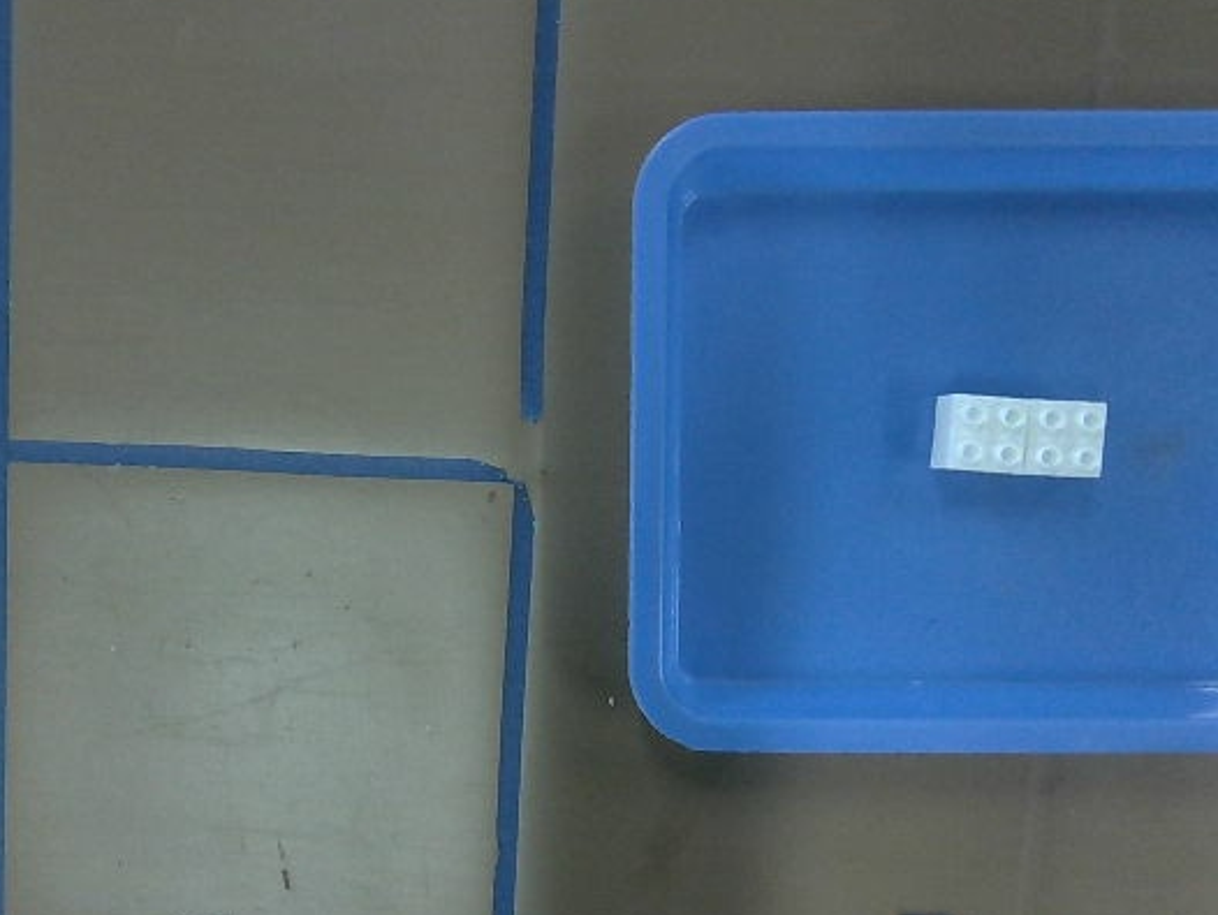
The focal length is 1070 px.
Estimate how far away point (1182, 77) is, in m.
0.459
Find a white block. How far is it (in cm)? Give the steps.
Location: (1040, 436)
Edge pixels: (935, 431), (1104, 440)
Apparent size = √((1104 - 935)² + (440 - 431)²) = 169 px
Real size ≈ 6.9 cm
Distance = focal length · real size / apparent size = 1070 · 6.9 / 169 = 43.7 cm
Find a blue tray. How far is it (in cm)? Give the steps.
Location: (839, 596)
Edge pixels: (926, 114), (926, 749)
Apparent size = 749 - 114 = 635 px
Real size ≈ 26.2 cm
Distance = focal length · real size / apparent size = 1070 · 26.2 / 635 = 44.1 cm
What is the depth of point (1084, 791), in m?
0.489
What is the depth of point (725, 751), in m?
0.490
